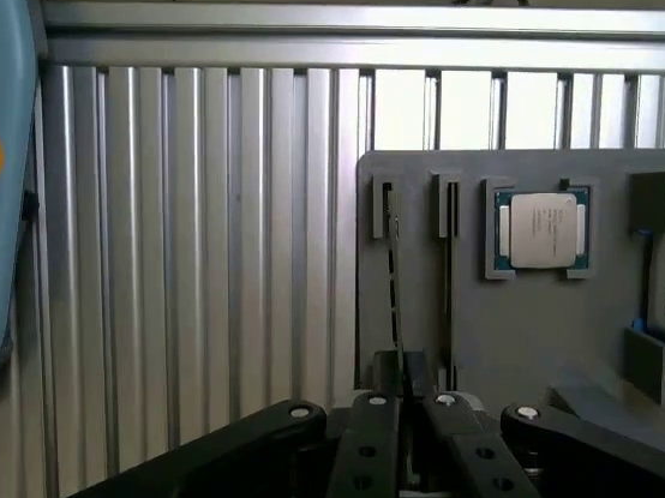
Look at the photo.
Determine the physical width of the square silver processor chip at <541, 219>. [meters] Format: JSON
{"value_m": 0.039}
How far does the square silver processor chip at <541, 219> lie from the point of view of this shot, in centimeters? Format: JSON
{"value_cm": 26.9}
